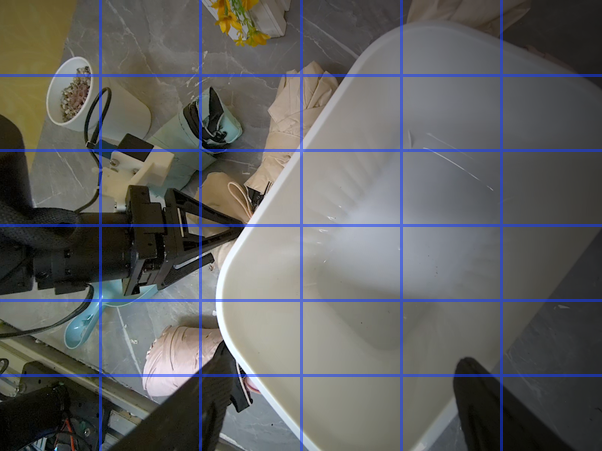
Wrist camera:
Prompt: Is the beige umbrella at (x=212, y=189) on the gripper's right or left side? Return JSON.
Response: {"estimate": "left"}

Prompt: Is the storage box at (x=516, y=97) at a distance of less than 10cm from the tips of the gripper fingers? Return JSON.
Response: {"estimate": false}

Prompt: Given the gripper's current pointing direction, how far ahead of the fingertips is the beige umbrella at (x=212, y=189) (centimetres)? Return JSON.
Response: {"estimate_cm": 22.7}

